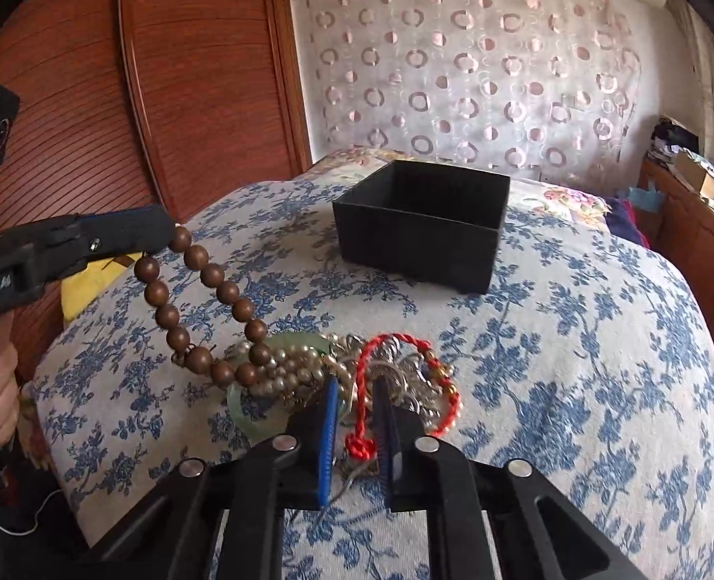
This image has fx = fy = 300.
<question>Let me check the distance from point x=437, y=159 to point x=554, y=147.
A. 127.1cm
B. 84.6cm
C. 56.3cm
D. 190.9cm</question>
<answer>B</answer>
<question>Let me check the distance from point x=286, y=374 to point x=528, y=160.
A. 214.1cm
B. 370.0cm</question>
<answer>A</answer>
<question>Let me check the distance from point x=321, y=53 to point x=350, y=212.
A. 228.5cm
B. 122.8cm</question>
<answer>A</answer>
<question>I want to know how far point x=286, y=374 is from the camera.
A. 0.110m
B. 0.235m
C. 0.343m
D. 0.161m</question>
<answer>D</answer>
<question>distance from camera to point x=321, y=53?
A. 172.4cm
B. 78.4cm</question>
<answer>A</answer>
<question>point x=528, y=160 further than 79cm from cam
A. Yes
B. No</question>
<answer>A</answer>
